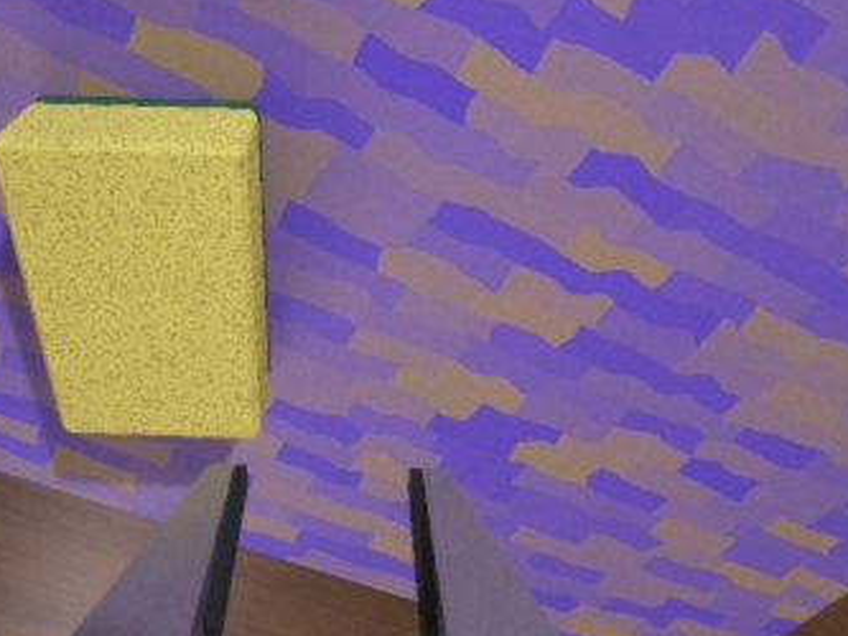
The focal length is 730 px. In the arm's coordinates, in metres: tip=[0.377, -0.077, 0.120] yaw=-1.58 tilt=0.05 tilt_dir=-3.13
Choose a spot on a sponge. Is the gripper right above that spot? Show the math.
Sponge: at (143, 260)
Spot straight below the gripper: (341, 166)
Offset right in the image ≈ -0.052 m
Offset up in the image ≈ -0.011 m
Image right, in the arm's axes = (cos(yaw), sin(yaw)) = (cos(-1.58), sin(-1.58)) = (-0.009, -1.000)
Image up, in the arm's axes = (-sin(yaw), cos(yaw)) = (1.000, -0.009)
Move = offset right · image right + offset up · image up = -0.052 · (-0.009, -1.000) + (-0.011) · (1.000, -0.009) = (-0.011, 0.052) m
Goal = tip + move = (0.377, -0.077) + (-0.011, 0.052) = (0.366, -0.025) m
Length of the move = √((-0.011)² + 0.052²) = 0.053 m
Lined up (within 0.02 m)? 0.053 ≥ 0.02, so no
